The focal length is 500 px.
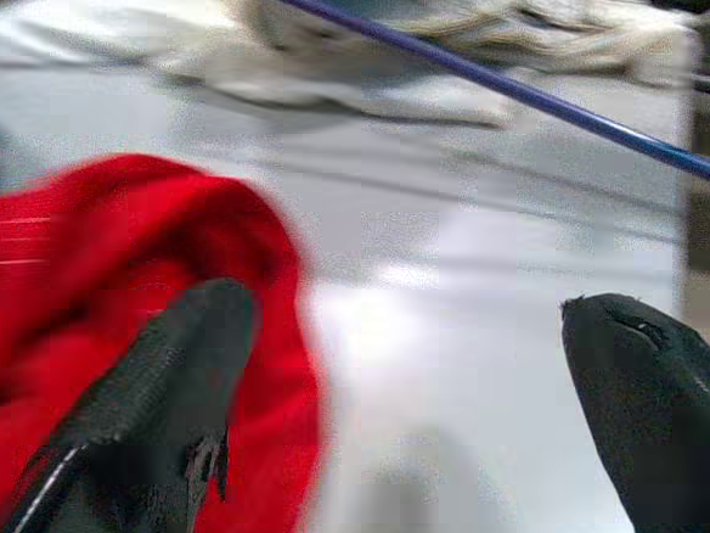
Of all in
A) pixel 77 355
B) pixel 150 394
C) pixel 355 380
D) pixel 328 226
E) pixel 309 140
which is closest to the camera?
pixel 150 394

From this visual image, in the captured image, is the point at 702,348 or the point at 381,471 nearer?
the point at 702,348

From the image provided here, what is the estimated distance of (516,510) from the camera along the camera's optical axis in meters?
0.145

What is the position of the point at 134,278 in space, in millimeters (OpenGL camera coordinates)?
(-75, -4, -165)

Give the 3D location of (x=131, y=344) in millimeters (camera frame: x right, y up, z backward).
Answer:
(-33, -12, -72)

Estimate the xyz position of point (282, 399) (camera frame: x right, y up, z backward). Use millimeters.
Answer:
(-25, -46, -165)

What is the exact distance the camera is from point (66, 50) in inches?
16.05

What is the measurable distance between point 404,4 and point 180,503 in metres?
0.307

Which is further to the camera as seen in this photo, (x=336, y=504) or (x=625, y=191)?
(x=625, y=191)

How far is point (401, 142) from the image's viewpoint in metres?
0.290

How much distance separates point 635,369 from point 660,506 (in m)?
0.019

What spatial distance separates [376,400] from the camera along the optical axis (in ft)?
0.566

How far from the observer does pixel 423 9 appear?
0.958 feet

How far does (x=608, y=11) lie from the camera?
1.128ft

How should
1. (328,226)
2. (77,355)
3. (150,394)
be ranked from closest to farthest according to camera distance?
1. (150,394)
2. (77,355)
3. (328,226)

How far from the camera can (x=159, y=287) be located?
0.549 ft

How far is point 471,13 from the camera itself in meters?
0.295

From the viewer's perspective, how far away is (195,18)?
0.377m

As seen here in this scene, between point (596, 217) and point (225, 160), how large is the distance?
0.671 feet

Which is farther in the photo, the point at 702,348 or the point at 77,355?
the point at 77,355

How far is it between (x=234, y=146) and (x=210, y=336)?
238 millimetres

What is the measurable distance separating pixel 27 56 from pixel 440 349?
430 mm
